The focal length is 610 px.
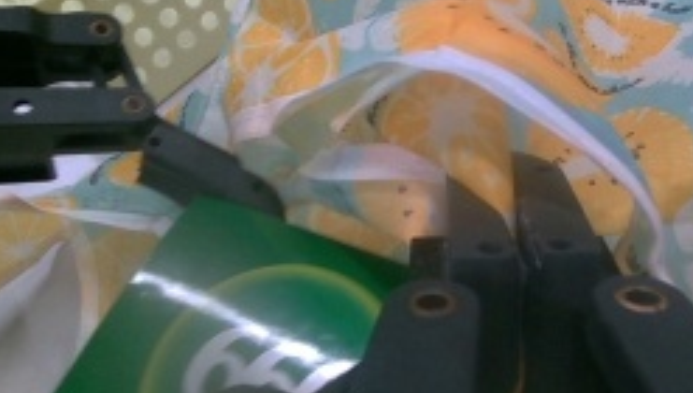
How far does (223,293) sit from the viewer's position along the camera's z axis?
0.120 metres

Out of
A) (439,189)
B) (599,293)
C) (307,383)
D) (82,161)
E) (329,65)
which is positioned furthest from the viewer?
(82,161)

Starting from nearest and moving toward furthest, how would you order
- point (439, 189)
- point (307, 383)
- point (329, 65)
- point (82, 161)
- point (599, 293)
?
point (599, 293), point (307, 383), point (439, 189), point (329, 65), point (82, 161)

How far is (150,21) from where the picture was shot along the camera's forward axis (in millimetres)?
304

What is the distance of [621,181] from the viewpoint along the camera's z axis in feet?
0.397

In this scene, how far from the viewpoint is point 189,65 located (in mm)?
329

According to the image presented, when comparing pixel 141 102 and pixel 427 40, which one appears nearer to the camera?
pixel 427 40

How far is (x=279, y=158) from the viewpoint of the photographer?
159 millimetres

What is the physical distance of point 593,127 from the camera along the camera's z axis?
0.126m

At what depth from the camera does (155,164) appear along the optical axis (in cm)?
15.9

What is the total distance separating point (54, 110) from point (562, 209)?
0.392ft

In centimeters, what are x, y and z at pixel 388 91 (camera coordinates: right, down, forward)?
(0.9, -2.3, 13.3)

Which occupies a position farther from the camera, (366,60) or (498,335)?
(366,60)

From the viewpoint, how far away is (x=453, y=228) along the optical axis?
0.091m

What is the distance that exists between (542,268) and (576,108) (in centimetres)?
6.2

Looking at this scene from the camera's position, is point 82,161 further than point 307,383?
Yes

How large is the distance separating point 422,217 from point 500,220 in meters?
0.030

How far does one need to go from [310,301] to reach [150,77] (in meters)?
0.237

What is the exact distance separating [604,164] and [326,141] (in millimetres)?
64

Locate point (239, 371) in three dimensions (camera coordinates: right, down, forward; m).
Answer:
(-0.017, 0.029, 0.106)

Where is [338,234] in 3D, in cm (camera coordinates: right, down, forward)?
(-0.1, 0.9, 14.7)

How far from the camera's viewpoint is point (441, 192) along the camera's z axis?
12.1 cm

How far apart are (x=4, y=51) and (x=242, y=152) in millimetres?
59
